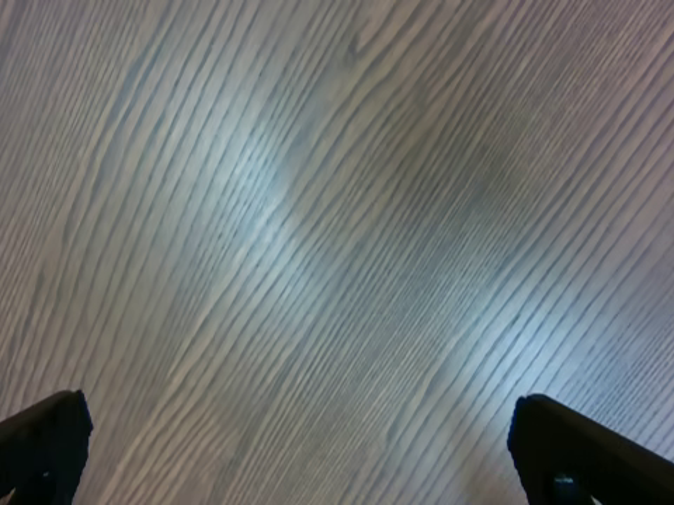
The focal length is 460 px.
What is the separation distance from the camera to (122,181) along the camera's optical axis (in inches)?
12.11

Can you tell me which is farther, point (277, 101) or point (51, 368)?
point (51, 368)

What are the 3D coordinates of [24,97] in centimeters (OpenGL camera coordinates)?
(-21.5, 10.7, -29.4)

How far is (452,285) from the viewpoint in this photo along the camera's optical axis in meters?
0.33

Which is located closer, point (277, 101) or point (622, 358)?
point (277, 101)

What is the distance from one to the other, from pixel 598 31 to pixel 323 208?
0.666ft

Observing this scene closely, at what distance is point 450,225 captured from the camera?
318 millimetres

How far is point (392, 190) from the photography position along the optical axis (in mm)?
312

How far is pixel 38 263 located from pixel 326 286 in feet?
0.70

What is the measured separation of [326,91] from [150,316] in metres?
0.20

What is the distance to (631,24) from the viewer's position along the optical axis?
0.29 meters

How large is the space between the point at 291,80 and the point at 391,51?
6.6 cm

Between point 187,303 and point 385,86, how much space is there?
20.5 cm

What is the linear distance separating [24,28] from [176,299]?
210 mm

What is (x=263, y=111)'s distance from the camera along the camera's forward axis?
11.80 inches

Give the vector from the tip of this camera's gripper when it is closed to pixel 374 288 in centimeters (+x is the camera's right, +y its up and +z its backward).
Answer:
(3.4, 0.9, -23.2)

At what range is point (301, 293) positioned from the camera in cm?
32.7

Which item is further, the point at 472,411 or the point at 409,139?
the point at 472,411

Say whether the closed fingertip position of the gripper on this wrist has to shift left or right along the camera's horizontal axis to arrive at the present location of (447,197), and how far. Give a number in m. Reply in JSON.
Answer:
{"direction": "right", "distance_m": 0.082}

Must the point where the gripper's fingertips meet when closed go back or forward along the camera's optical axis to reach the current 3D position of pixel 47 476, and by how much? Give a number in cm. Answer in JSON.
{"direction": "back", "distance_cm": 1.7}

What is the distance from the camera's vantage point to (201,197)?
1.020 ft

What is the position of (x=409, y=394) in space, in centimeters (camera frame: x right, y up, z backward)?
(5.3, -10.6, -34.5)

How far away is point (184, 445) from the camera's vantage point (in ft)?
1.16

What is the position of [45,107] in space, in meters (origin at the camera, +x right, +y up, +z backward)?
(-0.201, 0.100, -0.296)

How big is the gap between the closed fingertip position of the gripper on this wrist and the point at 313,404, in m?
0.26
